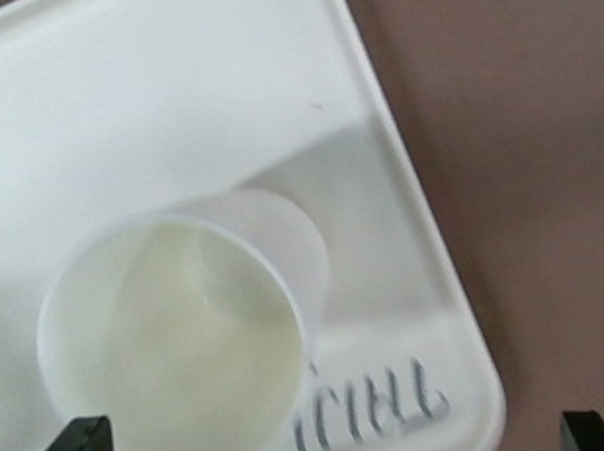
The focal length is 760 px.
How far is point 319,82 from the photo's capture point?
0.878 feet

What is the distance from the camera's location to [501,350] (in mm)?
280

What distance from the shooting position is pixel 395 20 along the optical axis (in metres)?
0.26

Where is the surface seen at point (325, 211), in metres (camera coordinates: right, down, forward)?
(0.009, -0.005, 0.279)

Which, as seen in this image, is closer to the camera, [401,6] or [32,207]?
[401,6]

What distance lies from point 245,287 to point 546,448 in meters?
0.13

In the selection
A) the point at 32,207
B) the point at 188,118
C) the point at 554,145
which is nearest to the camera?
the point at 554,145

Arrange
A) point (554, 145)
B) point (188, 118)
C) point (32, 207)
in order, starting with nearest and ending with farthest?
point (554, 145) → point (188, 118) → point (32, 207)

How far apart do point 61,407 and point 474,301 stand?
0.14 metres

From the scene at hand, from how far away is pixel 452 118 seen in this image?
0.862ft

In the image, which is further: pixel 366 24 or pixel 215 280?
pixel 215 280

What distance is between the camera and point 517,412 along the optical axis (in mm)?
285

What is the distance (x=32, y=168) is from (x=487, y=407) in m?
0.20

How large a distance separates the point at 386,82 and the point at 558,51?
0.200 feet

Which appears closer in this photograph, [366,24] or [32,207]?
[366,24]

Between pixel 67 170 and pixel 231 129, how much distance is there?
6.8 cm

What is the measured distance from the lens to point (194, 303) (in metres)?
0.30

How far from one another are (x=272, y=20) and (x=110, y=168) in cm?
8.5

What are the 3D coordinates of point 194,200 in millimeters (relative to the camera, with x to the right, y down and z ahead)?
(-40, -10, 290)

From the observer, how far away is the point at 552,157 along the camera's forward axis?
10.16 inches

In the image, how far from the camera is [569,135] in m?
0.26

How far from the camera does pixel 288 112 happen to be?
0.895 feet

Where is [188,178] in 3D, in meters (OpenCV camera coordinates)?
(-0.042, -0.018, 0.288)
